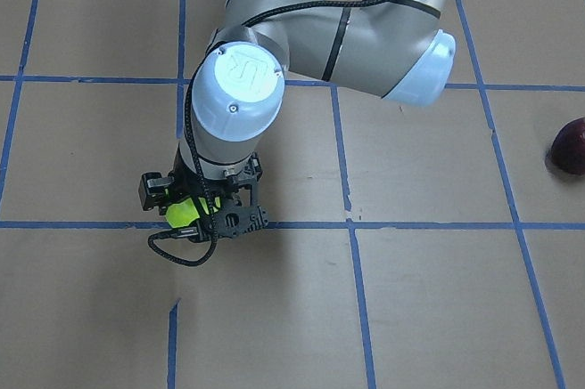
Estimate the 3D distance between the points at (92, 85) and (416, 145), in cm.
50.4
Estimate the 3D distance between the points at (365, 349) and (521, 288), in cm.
23.3
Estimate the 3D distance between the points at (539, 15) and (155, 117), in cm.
68.9
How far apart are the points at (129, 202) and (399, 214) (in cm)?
38.0
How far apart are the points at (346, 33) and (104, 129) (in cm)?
46.6
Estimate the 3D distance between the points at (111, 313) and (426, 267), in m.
0.424
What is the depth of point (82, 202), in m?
0.865
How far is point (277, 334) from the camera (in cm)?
78.6
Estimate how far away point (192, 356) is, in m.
0.768
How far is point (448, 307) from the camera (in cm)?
81.7
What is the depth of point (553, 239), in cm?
86.8
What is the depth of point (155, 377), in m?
0.754
